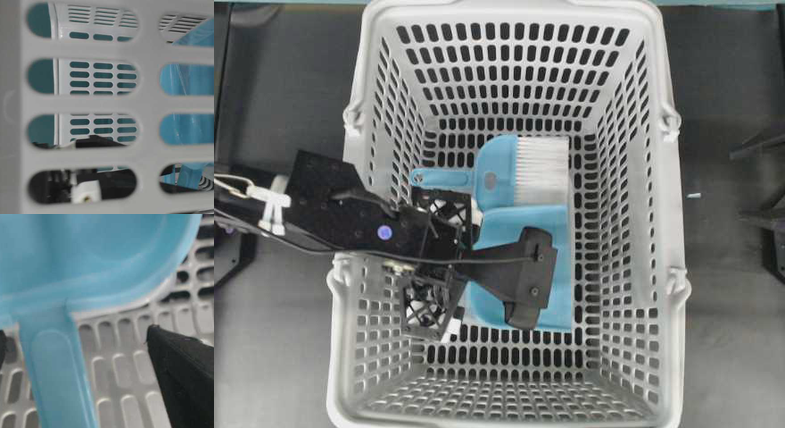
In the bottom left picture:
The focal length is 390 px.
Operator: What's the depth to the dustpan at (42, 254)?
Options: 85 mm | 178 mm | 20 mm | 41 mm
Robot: 178 mm
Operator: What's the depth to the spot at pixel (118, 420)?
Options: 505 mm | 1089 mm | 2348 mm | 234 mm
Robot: 234 mm
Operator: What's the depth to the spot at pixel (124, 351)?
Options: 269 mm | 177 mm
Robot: 269 mm
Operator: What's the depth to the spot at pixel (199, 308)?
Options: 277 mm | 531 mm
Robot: 277 mm
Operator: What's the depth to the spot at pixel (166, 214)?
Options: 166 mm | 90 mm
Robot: 166 mm
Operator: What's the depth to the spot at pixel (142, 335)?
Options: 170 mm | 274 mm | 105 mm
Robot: 274 mm
